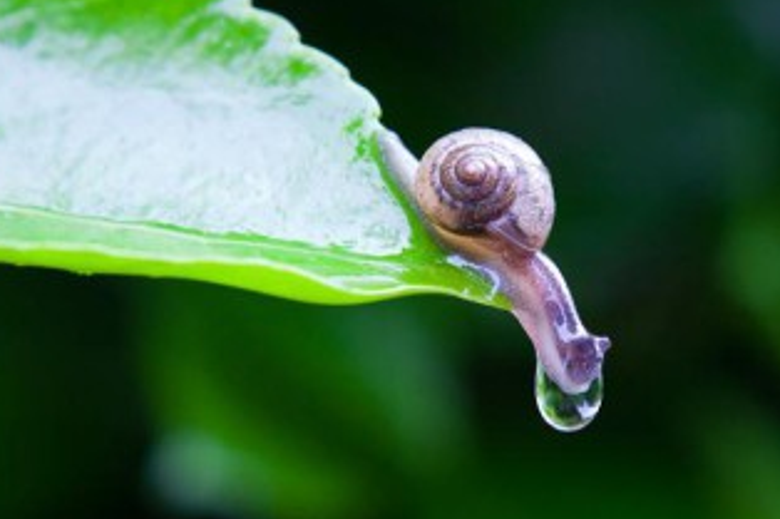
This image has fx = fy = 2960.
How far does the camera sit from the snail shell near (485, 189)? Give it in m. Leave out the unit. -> 0.153
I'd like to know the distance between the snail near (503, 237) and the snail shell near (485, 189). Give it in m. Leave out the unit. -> 0.003
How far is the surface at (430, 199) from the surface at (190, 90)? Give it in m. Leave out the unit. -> 0.015
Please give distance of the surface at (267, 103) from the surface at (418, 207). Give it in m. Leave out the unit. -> 0.010
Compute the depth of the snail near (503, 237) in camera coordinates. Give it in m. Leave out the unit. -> 0.154
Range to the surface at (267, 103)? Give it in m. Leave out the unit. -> 0.150
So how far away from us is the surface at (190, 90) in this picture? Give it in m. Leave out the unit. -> 0.152
